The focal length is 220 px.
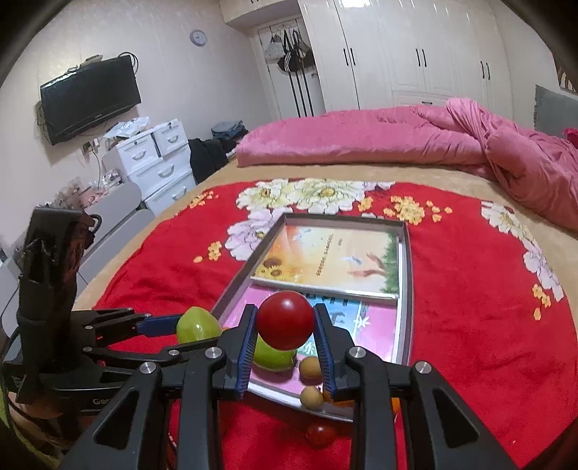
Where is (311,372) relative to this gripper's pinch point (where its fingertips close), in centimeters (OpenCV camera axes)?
(2.3, 7.9, 6.3)

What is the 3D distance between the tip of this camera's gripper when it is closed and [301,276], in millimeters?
177

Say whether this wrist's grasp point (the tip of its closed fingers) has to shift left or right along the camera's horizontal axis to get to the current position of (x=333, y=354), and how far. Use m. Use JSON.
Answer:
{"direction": "right", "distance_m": 0.017}

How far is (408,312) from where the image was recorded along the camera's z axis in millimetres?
217

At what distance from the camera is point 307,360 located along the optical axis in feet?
0.653

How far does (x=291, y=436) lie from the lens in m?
0.159

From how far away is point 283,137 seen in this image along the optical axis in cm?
75.0

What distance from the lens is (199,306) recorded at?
0.319 meters

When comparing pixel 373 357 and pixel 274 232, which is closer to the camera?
pixel 373 357

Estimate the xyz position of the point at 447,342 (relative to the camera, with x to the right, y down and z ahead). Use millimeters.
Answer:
(180, 101, 186)

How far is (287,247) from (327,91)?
99.49 inches

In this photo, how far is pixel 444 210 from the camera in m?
0.344

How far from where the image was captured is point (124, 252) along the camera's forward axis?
0.516m

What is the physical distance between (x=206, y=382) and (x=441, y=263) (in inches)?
13.01

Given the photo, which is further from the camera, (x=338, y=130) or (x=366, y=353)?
(x=338, y=130)

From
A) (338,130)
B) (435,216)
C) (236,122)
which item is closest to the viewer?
(435,216)

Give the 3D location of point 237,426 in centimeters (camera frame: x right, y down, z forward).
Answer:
(-5.1, 17.7, 17.2)

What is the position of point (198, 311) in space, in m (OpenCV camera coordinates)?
(-0.075, 0.050, 0.173)

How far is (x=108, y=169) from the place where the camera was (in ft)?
3.434

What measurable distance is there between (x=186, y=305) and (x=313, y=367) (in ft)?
0.771

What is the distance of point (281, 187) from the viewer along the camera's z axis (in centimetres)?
53.9

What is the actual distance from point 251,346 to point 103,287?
0.549 metres

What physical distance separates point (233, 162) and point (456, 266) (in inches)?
38.52

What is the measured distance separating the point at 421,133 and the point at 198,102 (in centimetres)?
216.8

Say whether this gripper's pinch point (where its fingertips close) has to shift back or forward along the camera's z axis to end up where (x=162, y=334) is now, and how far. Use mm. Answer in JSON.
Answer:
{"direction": "forward", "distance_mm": 40}

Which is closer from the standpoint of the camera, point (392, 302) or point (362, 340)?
point (362, 340)

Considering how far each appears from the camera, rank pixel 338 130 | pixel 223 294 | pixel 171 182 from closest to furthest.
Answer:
pixel 223 294 → pixel 338 130 → pixel 171 182
